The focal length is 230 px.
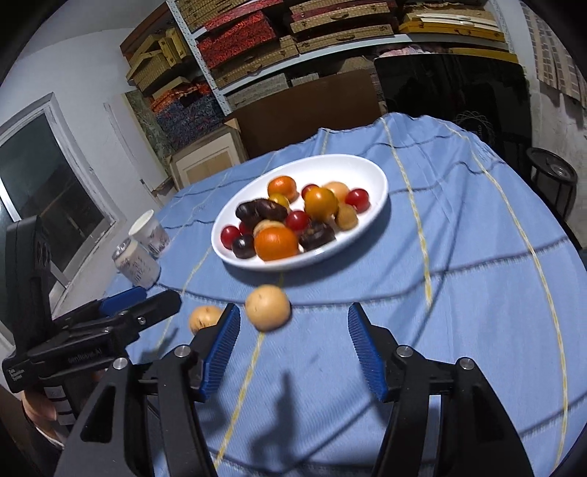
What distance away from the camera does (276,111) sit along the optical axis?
1122 millimetres

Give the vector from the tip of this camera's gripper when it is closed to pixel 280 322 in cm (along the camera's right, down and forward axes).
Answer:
(-1.5, 3.1, 7.4)

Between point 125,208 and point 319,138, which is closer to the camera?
point 319,138

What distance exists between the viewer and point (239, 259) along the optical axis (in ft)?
0.921

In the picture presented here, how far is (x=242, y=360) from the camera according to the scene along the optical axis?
195mm

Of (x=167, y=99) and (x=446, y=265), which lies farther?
(x=167, y=99)

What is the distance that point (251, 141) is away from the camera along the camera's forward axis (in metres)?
1.261

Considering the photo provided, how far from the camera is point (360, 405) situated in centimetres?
12.9

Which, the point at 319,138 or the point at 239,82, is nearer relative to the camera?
the point at 319,138

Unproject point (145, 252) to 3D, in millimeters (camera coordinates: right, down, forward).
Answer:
(-271, 5, 345)

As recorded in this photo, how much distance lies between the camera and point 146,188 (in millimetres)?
1313

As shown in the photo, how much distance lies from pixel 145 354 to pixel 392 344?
31.3 cm

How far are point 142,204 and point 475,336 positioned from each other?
5.641 ft

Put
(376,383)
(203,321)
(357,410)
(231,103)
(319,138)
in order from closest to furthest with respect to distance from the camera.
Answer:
(376,383) < (357,410) < (203,321) < (319,138) < (231,103)

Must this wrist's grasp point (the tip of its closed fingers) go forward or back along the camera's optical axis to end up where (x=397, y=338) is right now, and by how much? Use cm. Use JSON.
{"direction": "forward", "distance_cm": 2.1}

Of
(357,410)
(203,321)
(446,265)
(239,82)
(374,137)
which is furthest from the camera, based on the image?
(239,82)

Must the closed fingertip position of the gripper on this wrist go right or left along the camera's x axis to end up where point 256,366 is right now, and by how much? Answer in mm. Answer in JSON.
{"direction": "left", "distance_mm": 36}

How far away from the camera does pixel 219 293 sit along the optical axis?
27.3 centimetres

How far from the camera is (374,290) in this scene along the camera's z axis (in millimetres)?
198

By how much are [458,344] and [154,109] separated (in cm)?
200.9

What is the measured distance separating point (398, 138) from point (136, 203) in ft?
5.115

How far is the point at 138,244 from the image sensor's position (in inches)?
13.08

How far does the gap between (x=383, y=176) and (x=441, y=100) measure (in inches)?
43.43

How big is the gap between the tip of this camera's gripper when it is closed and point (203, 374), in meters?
0.071

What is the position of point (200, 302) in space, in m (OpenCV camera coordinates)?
(-0.125, 0.070, 0.274)

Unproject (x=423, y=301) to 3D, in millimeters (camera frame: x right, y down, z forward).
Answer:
(101, 41, 154)

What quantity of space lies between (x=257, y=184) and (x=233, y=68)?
1.119 metres
